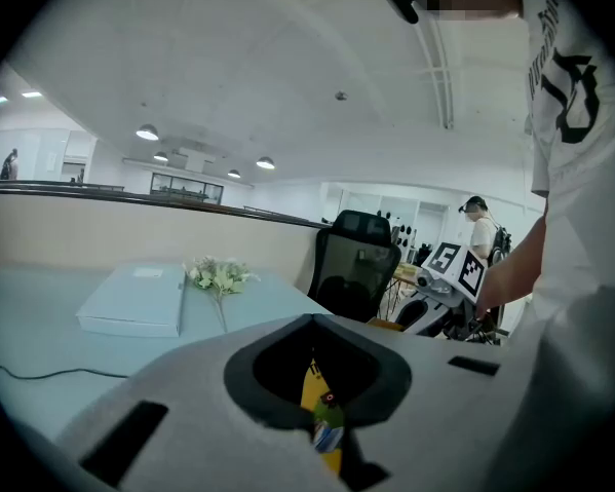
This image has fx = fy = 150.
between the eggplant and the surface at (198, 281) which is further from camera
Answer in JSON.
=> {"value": null}
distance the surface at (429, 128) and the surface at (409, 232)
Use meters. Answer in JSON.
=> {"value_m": 2.93}
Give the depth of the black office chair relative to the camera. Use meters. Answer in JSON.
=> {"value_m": 0.93}
